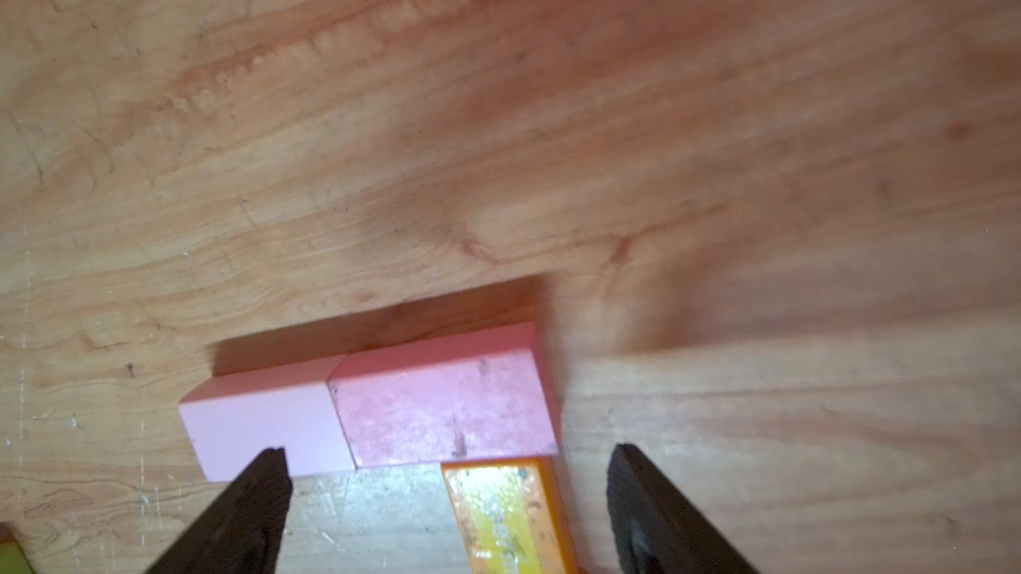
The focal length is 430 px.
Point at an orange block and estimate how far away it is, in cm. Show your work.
Location: (513, 535)
Opposite edges: (467, 553), (564, 528)
Size in the image = √((564 - 467)² + (553 - 528)²) = 100 px
True size ≈ 2.9 cm
Distance = focal length × true size / size in the image = 430 × 2.9 / 100 = 12.5 cm
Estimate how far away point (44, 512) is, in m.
0.209
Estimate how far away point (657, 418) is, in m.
0.117
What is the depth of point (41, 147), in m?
0.156
